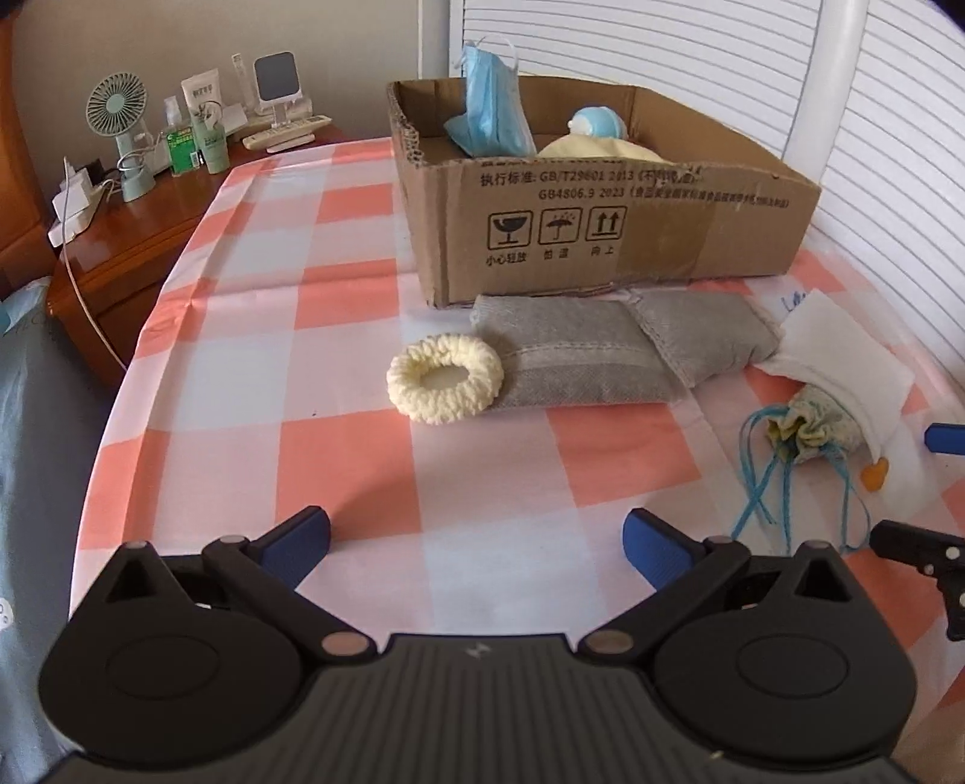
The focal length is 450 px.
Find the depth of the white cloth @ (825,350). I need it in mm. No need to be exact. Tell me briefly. That's 195 mm.
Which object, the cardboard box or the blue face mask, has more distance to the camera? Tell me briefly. The blue face mask is further.
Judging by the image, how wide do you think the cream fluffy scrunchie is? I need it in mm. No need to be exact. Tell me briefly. I'd put it at 46 mm.
